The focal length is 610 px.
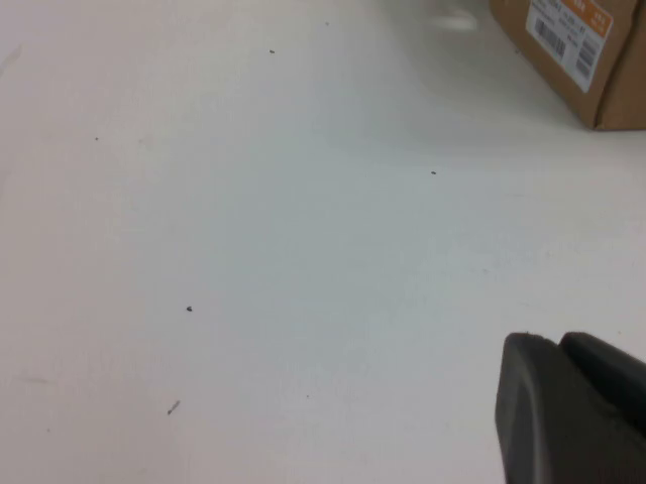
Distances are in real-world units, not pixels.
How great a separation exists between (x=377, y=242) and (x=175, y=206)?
0.112m

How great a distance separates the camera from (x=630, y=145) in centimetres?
38.9

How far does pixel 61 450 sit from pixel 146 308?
7.3cm

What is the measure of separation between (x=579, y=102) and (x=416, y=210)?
159 millimetres

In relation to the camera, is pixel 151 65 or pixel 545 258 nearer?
pixel 545 258

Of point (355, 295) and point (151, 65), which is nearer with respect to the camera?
point (355, 295)

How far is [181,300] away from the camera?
0.285m

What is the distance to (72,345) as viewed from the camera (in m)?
0.266

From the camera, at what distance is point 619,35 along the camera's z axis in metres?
0.364

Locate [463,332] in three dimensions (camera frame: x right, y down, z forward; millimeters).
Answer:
(65, 34, 275)

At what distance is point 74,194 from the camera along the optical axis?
0.340 m

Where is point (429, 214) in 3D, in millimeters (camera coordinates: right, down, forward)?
(60, -23, 335)

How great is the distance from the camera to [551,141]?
0.390 m

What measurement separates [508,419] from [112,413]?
18.0 cm

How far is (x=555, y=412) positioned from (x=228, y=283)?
0.225 m

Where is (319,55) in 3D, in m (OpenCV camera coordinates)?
(0.000, -0.152, 0.467)

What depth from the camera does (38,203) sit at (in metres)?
0.334

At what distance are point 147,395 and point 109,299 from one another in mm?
59

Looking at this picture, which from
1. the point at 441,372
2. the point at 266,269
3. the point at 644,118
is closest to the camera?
the point at 441,372

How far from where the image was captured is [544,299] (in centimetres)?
29.1

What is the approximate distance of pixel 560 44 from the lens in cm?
42.5

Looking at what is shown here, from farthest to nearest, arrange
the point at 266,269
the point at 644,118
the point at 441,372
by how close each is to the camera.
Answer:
1. the point at 644,118
2. the point at 266,269
3. the point at 441,372
